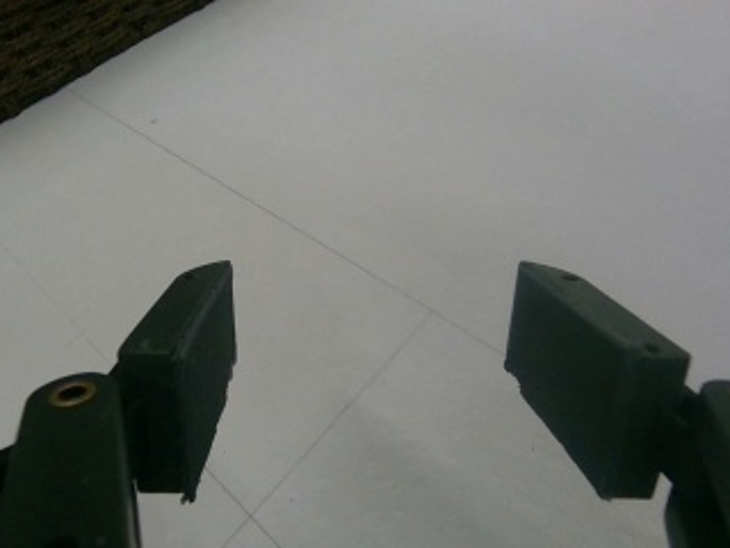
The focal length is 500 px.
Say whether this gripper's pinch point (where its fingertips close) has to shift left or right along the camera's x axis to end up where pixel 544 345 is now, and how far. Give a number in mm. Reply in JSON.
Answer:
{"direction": "right", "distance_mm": 32}

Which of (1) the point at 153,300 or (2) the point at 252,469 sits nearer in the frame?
(2) the point at 252,469

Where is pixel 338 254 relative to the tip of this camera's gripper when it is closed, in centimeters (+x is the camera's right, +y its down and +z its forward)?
(-1.1, -1.4, 9.2)

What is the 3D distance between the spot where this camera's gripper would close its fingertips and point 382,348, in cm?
6.7

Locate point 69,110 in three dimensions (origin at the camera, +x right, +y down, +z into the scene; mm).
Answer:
(-181, -100, 289)

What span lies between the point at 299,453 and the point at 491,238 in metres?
0.111

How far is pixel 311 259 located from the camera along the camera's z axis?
0.204 m

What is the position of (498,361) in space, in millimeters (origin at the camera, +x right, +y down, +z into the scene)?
(44, 29, 170)

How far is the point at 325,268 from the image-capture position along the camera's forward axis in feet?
0.658

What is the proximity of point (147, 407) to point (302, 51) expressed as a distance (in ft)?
0.936

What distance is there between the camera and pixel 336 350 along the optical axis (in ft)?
0.582

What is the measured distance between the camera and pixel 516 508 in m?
0.143

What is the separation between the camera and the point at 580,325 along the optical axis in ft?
0.265

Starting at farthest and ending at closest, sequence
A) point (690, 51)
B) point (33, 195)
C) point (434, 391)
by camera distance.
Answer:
point (690, 51)
point (33, 195)
point (434, 391)

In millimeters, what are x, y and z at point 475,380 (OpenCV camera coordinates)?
(36, 35, 167)

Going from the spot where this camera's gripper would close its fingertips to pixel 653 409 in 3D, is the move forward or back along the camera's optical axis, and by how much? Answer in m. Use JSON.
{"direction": "back", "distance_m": 0.041}

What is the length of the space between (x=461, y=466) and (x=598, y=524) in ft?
0.124

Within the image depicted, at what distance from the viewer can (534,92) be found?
0.852ft

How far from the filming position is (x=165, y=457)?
0.068 meters

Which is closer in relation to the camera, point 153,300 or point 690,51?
point 153,300

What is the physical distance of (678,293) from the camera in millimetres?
181

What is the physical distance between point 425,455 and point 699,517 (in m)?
0.095

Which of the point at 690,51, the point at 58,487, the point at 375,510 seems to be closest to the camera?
the point at 58,487

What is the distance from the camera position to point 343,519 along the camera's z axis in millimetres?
144

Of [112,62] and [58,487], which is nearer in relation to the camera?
[58,487]

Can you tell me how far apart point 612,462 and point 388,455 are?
3.50 inches
